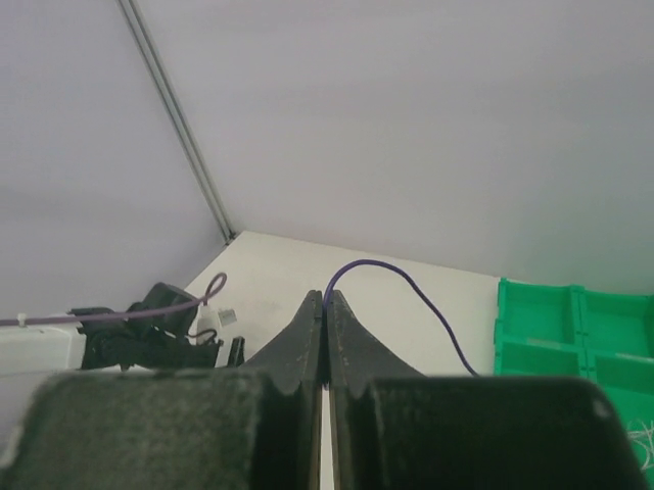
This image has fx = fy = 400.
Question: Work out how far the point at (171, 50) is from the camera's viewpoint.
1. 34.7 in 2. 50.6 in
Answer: 1.

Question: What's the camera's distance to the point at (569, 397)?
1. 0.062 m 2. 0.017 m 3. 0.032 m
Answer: 3.

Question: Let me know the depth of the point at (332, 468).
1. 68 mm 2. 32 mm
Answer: 1.

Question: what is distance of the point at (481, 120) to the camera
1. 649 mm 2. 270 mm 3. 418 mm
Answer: 1.

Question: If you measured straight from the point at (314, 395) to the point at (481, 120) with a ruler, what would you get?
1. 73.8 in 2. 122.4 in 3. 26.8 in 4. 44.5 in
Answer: 3.

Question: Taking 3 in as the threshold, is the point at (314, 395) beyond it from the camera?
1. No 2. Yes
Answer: 1.

